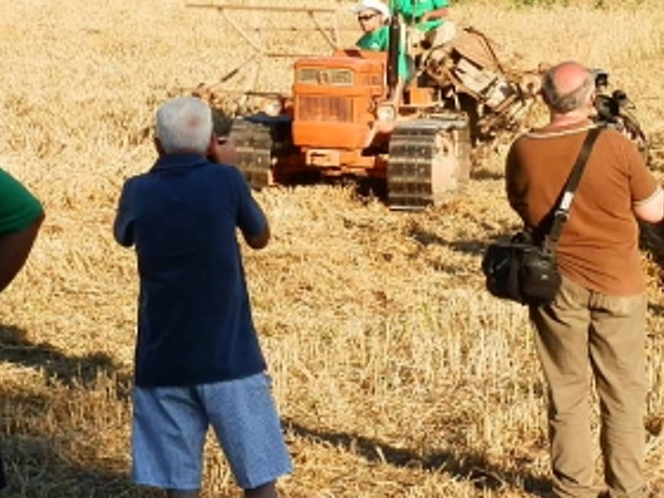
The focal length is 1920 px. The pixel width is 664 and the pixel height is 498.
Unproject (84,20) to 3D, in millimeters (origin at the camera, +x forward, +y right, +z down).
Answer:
(28450, -3672, -3389)

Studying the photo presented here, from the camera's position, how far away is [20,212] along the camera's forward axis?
480cm

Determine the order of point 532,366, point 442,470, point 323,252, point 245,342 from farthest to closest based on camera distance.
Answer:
1. point 323,252
2. point 532,366
3. point 442,470
4. point 245,342

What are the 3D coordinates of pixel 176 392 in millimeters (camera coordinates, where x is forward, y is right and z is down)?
(6121, -496, 458)

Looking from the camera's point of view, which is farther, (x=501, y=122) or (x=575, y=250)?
(x=501, y=122)

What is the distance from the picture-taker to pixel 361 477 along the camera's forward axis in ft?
24.9

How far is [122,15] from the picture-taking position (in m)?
29.1

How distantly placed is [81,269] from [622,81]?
392 inches

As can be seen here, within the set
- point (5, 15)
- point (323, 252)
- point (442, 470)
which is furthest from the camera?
point (5, 15)

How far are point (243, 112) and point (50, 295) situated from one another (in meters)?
4.29

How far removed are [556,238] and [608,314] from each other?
340 millimetres

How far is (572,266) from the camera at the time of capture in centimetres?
708

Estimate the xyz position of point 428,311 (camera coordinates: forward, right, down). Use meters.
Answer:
(10.67, 0.53, 0.35)

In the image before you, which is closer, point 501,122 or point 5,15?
point 501,122

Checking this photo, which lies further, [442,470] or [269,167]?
[269,167]

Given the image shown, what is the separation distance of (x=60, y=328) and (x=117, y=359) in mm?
786

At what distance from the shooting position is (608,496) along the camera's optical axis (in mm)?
7308

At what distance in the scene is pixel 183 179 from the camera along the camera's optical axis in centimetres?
614

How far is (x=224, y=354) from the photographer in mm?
6064

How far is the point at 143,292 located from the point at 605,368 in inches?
73.5

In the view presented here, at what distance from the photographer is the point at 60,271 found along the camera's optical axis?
38.1 feet

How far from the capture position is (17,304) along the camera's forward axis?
10905mm

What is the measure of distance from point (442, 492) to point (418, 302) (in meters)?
3.66
